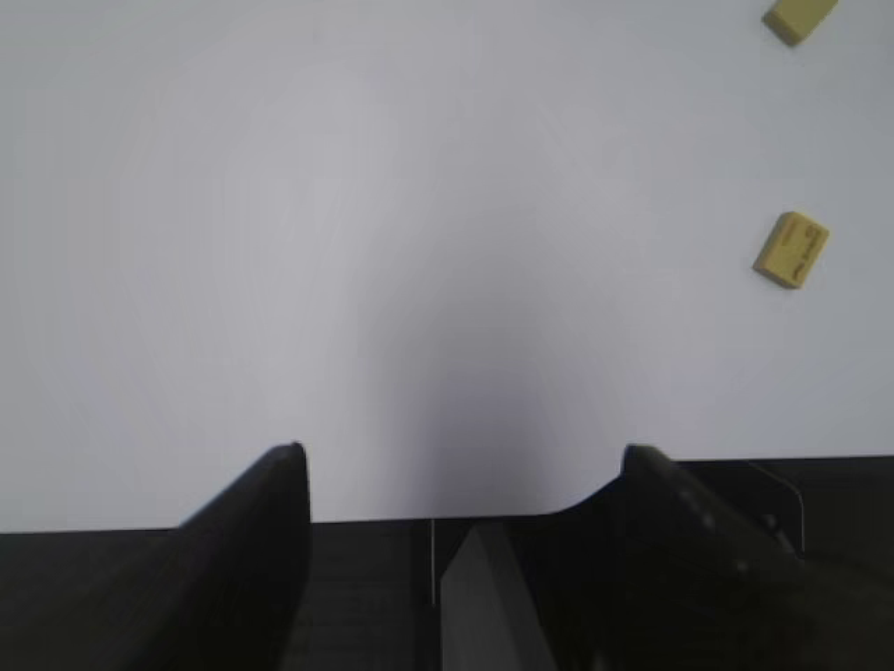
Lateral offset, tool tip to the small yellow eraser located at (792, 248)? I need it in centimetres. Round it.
16 right

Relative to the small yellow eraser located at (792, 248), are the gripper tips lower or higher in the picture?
lower

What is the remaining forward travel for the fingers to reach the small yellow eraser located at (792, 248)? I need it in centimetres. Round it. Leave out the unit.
22

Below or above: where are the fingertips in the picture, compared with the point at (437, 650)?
above

